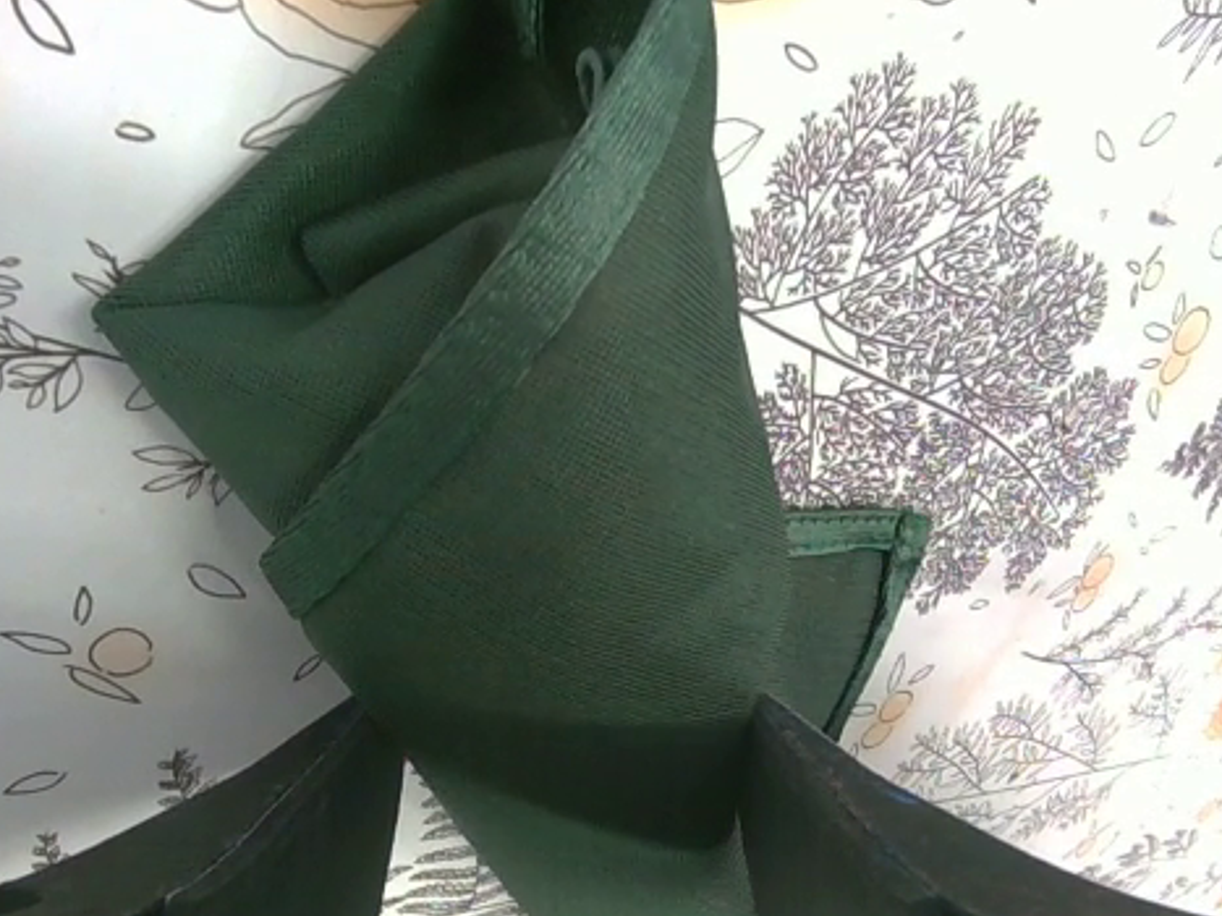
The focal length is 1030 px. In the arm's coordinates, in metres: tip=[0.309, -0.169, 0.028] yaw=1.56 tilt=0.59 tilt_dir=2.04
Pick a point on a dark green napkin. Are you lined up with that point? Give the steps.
Dark green napkin: pixel (448, 344)
Going straight down, the gripper lands at: (561, 712)
Offset right in the picture ≈ -0.018 m
Offset up in the picture ≈ 0.063 m
Picture right, in the arm's axes = (cos(yaw), sin(yaw)) = (cos(1.56), sin(1.56)) = (0.011, 1.000)
Picture up, in the arm's axes = (-sin(yaw), cos(yaw)) = (-1.000, 0.011)
Move = offset right * picture right + offset up * picture up = -0.018 * (0.011, 1.000) + 0.063 * (-1.000, 0.011) = (-0.063, -0.017) m
New position = tip + move = (0.309, -0.169) + (-0.063, -0.017) = (0.246, -0.186) m
Length of the move = sqrt((-0.063)^2 + (-0.017)^2) = 0.065 m
Lined up (within 0.02 m)? 0.065 >= 0.02, so no
